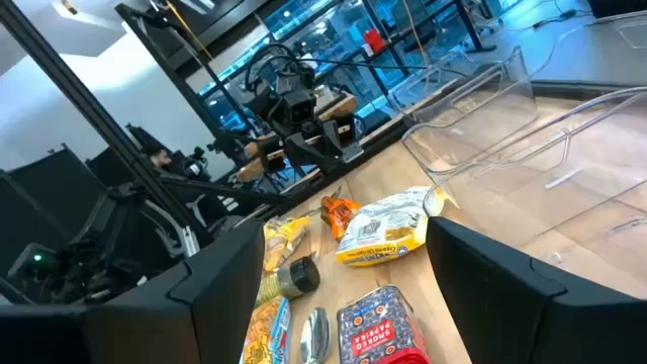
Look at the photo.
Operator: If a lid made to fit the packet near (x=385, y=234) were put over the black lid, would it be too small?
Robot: no
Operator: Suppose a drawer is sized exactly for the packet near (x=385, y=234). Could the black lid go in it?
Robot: yes
